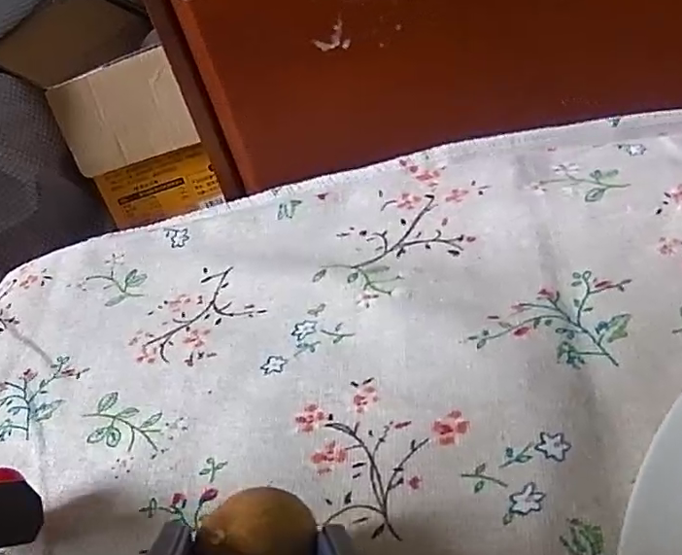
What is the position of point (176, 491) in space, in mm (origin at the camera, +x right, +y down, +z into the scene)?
(-49, 63, 205)

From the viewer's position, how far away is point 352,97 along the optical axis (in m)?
0.304

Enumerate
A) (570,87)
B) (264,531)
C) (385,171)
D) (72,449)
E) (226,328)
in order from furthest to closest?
(385,171), (570,87), (226,328), (72,449), (264,531)

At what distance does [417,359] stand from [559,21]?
0.505 ft

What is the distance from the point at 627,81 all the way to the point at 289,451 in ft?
0.683

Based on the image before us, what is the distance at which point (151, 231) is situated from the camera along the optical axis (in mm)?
330

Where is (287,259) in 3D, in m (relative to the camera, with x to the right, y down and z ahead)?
(-0.021, -0.007, 0.290)

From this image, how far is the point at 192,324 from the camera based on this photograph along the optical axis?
27.7 centimetres

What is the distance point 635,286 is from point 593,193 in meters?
0.048

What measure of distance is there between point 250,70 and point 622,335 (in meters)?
0.186

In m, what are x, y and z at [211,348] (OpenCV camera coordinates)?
(-0.047, 0.026, 0.260)

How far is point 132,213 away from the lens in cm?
50.7

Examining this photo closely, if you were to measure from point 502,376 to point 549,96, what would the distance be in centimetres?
14.3

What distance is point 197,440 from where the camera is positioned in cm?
22.2

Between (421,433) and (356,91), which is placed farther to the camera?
(356,91)

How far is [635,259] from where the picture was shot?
0.236 m

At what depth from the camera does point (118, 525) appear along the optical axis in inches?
7.84

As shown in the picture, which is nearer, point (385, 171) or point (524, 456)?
point (524, 456)

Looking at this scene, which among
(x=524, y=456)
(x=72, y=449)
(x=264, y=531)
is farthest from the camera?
(x=72, y=449)

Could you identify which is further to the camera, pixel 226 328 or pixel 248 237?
pixel 248 237

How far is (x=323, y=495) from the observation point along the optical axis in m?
0.192

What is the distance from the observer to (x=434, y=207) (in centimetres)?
28.7
